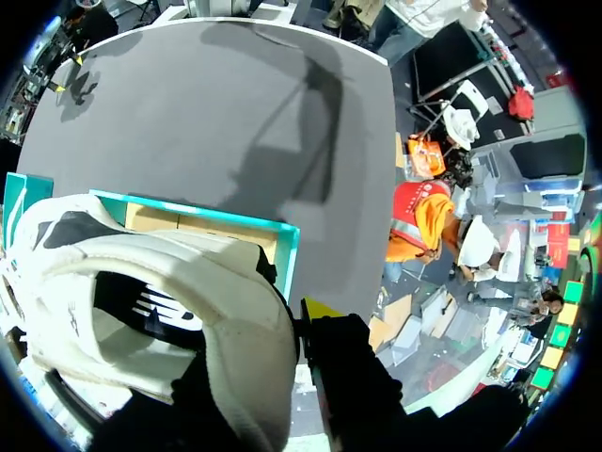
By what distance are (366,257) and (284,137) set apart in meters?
0.344

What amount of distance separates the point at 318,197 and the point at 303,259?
14.0 cm

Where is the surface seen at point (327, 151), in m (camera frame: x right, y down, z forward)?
(0.078, -0.172, 0.435)

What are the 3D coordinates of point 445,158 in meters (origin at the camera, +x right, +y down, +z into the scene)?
(1.453, -0.641, 1.428)

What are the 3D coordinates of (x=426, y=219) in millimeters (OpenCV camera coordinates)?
(593, -25, 752)

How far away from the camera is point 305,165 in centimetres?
42.4

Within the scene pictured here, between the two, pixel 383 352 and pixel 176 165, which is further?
pixel 383 352

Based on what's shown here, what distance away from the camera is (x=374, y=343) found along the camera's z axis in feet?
4.546

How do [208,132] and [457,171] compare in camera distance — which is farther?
[457,171]

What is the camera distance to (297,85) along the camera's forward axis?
16.28 inches

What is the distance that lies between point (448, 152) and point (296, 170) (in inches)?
73.01

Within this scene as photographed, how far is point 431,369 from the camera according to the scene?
1734 millimetres

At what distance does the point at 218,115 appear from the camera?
0.376 meters

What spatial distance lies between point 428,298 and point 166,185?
2139 millimetres

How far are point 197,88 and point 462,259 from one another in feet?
3.674

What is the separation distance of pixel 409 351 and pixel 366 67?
2312 mm

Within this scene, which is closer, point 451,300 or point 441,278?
point 441,278

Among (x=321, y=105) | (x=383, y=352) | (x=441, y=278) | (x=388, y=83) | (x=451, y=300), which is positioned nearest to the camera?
(x=321, y=105)

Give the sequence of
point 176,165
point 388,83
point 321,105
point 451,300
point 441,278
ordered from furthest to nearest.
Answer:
point 451,300
point 441,278
point 388,83
point 321,105
point 176,165

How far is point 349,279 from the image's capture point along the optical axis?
458 millimetres

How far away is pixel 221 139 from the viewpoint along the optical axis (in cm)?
38.1

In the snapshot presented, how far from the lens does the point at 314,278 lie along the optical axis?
437mm

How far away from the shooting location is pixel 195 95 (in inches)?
14.12
